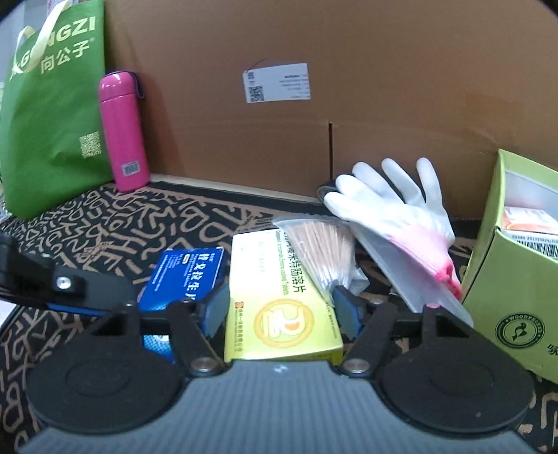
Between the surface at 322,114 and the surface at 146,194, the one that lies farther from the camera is the surface at 146,194.
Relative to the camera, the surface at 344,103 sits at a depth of 23.6 cm.
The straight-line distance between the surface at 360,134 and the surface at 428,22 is 13.9 cm.
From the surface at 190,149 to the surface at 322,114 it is 20.7 cm.
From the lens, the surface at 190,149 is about 36.0 cm away.
